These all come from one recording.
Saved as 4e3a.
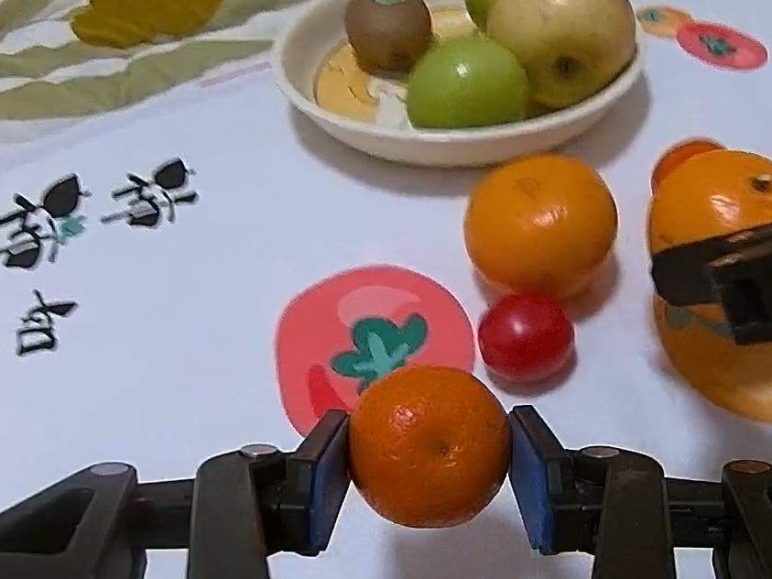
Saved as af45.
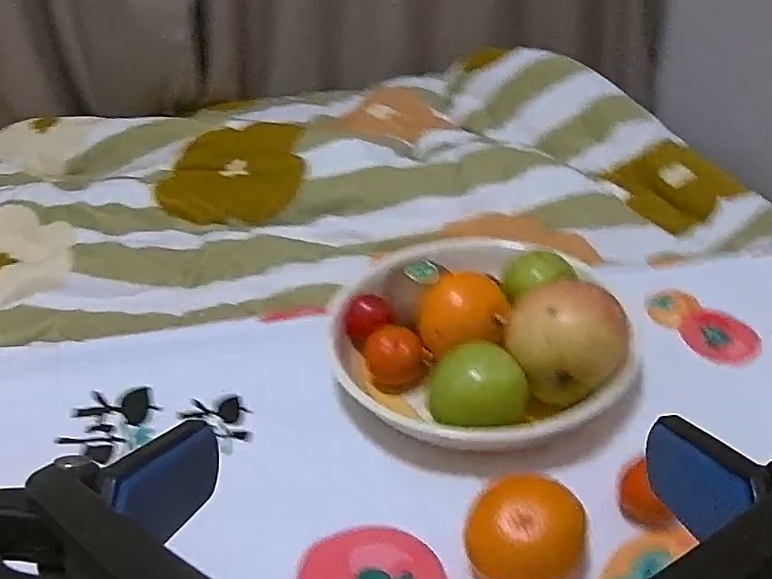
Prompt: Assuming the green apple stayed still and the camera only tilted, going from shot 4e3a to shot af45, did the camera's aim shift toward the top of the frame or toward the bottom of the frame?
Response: toward the top of the frame

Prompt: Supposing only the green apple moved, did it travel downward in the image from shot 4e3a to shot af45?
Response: yes

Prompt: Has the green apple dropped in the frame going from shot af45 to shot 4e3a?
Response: no

